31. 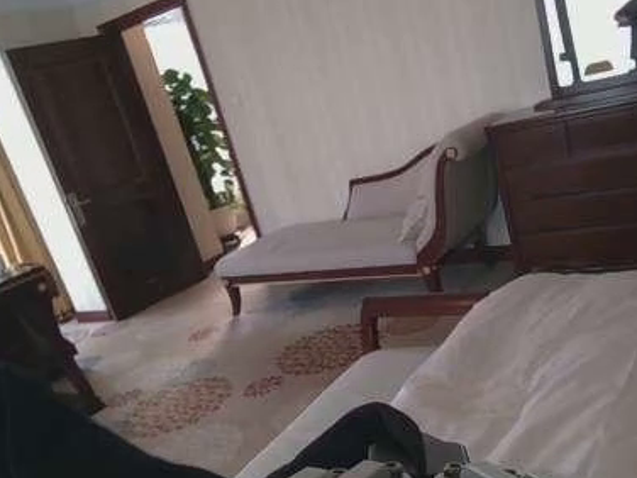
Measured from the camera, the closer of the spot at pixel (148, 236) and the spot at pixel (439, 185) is the spot at pixel (439, 185).
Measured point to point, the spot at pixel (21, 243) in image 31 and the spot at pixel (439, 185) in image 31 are 3.53 metres apart.
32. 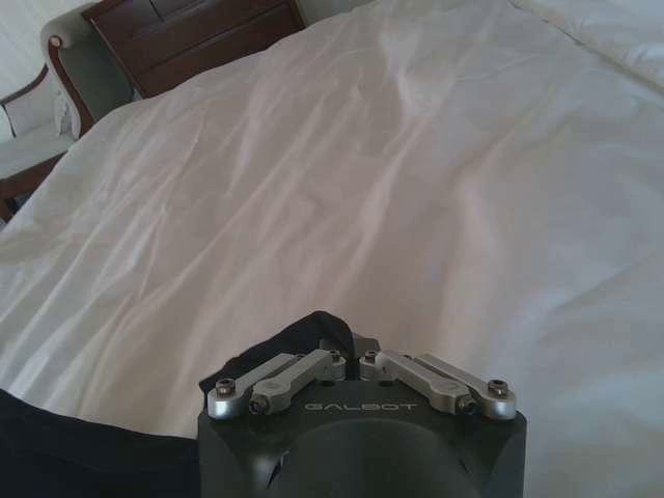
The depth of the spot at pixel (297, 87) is 0.76 metres.
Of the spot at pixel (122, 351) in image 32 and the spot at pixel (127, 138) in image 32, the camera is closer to the spot at pixel (122, 351) in image 32.
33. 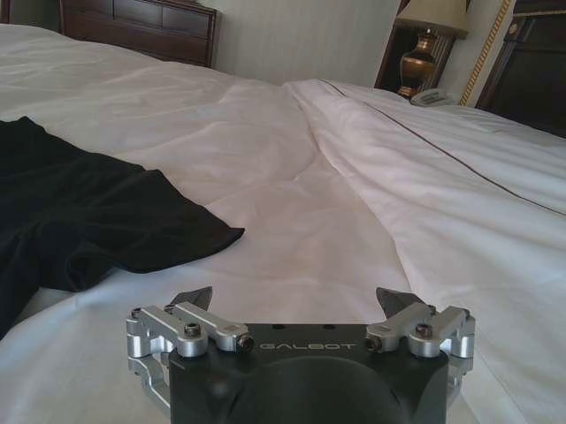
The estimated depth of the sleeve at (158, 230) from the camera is 0.32 metres.
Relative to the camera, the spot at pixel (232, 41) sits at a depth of 3.11 metres.
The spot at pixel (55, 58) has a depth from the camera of 0.87 metres.
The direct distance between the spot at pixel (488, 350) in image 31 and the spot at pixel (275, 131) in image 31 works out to 3.30 metres.
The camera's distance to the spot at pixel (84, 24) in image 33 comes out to 2.58 metres.
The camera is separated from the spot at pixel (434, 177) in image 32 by 0.42 metres.
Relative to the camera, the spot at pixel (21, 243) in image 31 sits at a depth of 5.29 metres.
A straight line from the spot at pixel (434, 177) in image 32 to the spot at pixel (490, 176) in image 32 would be 0.06 metres long.
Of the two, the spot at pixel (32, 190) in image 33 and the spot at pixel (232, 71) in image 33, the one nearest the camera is the spot at pixel (32, 190) in image 33.
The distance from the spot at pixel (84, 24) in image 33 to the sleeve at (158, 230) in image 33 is 3.00 metres.
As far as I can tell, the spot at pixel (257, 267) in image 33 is 0.31 metres from the camera.
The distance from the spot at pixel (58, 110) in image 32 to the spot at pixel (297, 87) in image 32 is 2.44 metres.
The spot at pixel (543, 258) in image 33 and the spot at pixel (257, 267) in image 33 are 0.24 metres apart.
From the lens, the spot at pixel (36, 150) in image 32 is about 2.54 metres away.
